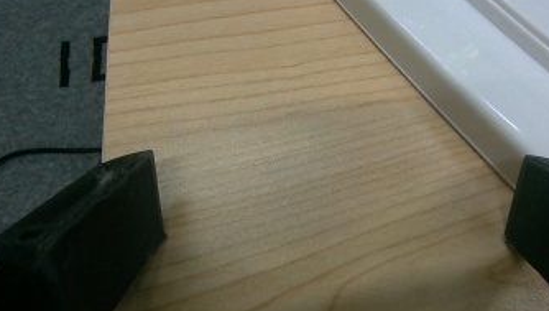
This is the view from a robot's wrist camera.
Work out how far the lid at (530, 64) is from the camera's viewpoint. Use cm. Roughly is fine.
11 cm.
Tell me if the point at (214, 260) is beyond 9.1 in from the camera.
Nope.
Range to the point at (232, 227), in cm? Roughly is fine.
10 cm.
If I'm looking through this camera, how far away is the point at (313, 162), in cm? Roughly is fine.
11 cm.
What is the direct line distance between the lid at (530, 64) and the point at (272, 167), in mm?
91 mm.
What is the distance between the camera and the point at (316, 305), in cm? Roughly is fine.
9 cm.
